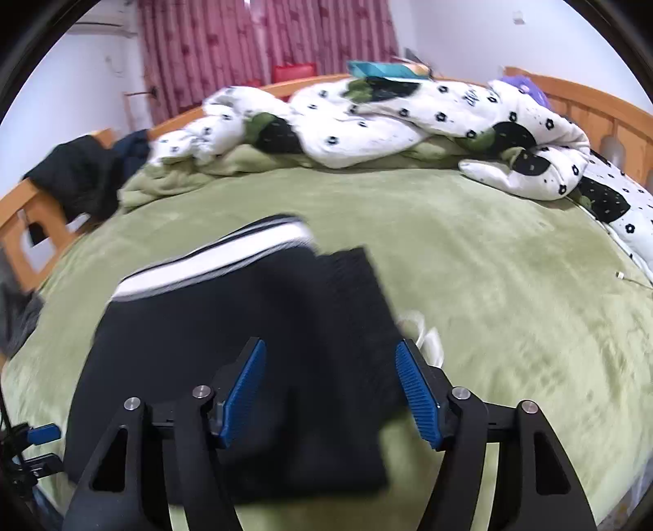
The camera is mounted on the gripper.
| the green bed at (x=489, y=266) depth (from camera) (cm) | 25.2 |
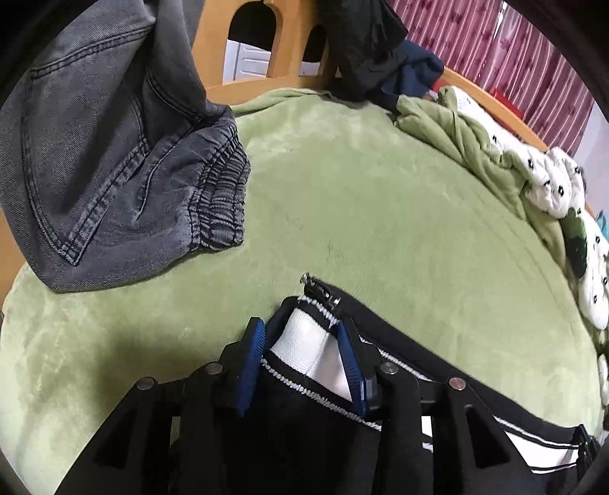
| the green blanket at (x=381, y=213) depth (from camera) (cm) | 25.1 |
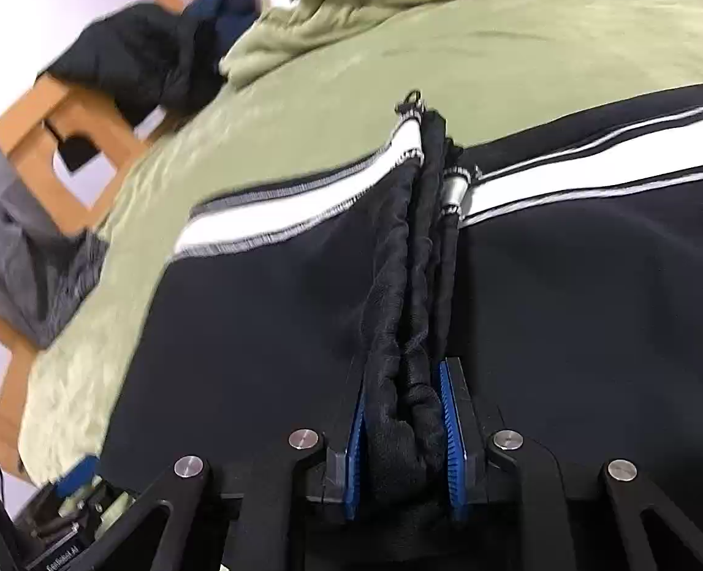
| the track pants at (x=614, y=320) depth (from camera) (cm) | 12.5 |
